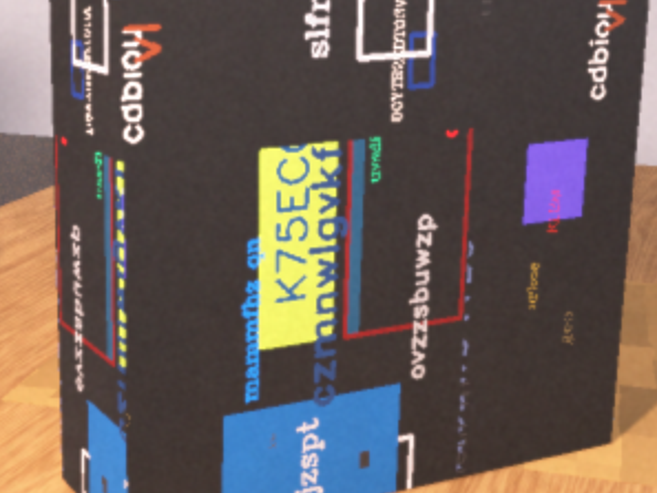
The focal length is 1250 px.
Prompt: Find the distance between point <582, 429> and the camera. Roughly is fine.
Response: Roughly 0.51m

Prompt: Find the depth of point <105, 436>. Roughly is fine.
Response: Roughly 0.41m

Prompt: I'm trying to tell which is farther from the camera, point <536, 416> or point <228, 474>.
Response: Point <536, 416>

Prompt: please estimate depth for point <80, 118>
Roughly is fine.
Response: Roughly 0.40m

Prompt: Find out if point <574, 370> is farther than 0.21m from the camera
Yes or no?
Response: Yes

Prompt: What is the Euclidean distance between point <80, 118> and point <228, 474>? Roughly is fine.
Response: Roughly 0.13m

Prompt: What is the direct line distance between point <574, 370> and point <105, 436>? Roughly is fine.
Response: Roughly 0.19m

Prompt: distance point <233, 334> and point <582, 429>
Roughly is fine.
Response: Roughly 0.16m

